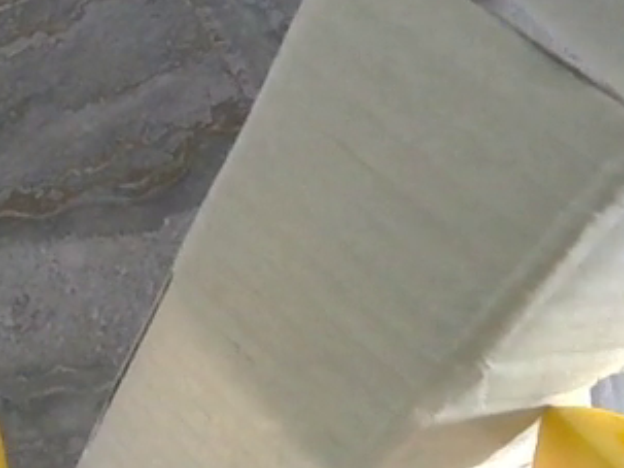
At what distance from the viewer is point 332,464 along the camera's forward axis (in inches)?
3.30

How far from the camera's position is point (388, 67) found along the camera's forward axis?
0.227ft

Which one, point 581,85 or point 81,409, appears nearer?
point 581,85

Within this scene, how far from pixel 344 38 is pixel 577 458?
1.92 inches

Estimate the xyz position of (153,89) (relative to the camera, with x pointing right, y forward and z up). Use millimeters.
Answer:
(-72, 356, 65)

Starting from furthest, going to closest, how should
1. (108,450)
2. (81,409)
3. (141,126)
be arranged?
1. (141,126)
2. (81,409)
3. (108,450)

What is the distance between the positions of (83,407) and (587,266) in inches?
10.19

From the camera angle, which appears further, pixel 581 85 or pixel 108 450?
pixel 108 450

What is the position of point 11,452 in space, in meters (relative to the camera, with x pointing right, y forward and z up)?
(-0.107, 0.289, -0.078)

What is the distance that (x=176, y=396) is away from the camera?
0.307 feet

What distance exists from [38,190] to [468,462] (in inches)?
10.74

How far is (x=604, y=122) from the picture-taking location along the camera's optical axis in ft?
0.205

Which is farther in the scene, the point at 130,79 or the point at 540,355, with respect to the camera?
the point at 130,79

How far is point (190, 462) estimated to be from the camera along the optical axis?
96 mm

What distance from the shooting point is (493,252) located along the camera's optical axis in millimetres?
70

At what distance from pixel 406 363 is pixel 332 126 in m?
0.023

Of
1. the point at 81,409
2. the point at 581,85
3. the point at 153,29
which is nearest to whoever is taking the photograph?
the point at 581,85

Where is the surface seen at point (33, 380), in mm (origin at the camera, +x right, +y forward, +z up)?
(-104, 300, -54)

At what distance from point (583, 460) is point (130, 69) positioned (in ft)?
1.023

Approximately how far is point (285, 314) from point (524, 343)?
2.3cm

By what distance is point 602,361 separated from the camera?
3.70 inches

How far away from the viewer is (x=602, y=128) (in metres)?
0.063

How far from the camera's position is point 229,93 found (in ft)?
1.176
